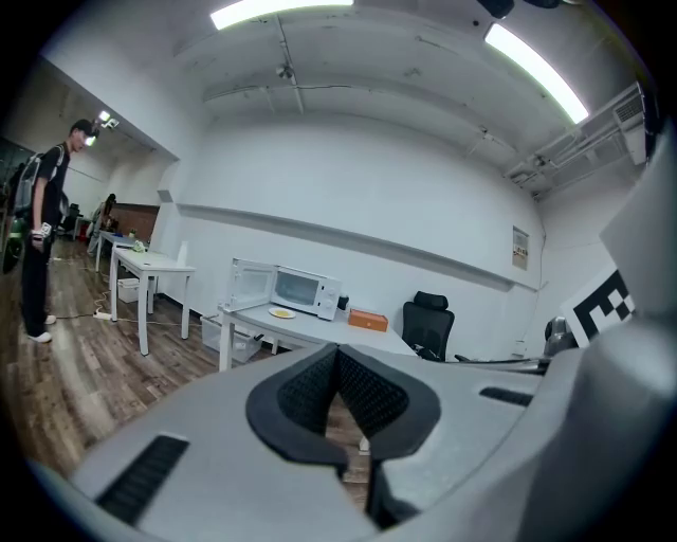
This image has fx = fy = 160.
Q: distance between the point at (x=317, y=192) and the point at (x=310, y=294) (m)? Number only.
1.10

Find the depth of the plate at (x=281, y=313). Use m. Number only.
0.84

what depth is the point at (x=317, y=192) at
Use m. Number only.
1.61

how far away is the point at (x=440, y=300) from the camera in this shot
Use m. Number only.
1.50

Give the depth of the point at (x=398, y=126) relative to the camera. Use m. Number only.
1.62

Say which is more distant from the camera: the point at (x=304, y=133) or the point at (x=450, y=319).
point at (x=304, y=133)

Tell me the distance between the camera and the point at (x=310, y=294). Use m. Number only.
1.23

